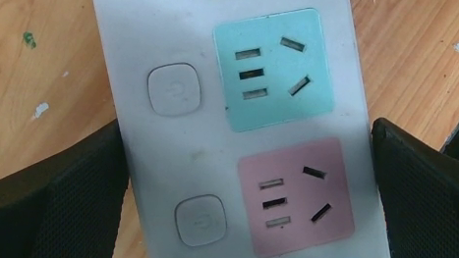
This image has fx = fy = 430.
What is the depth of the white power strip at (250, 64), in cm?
13.1
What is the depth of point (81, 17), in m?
0.152
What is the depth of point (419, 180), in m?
0.105
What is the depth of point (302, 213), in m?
0.133
